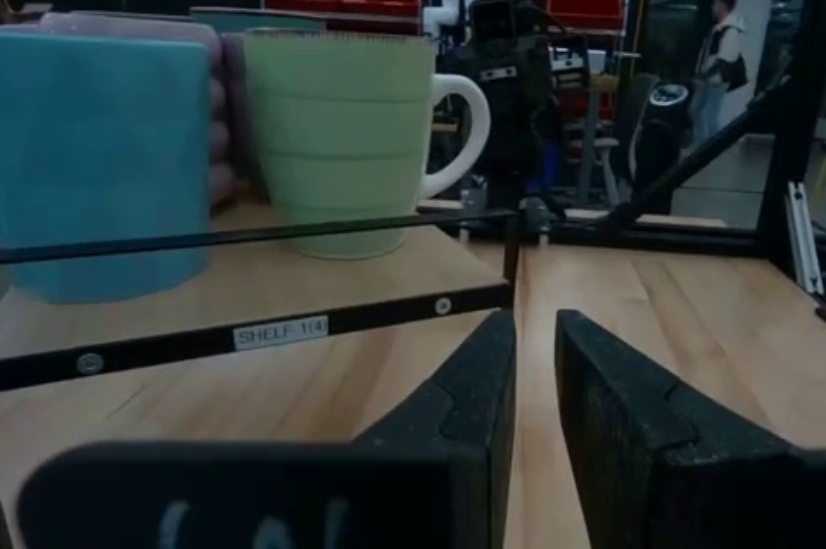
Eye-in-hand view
Distance from the jaw tips to the blue mug at [75, 161] along the approach axis? (Unit: mm) Roughly is fine. -> Around 96 millimeters
The blue mug at [75, 161] is on the left or the right of the end effector? -> Left
In the hand cam, gripper up or down to aim squarely at the blue mug at [75, 161]? -> Up
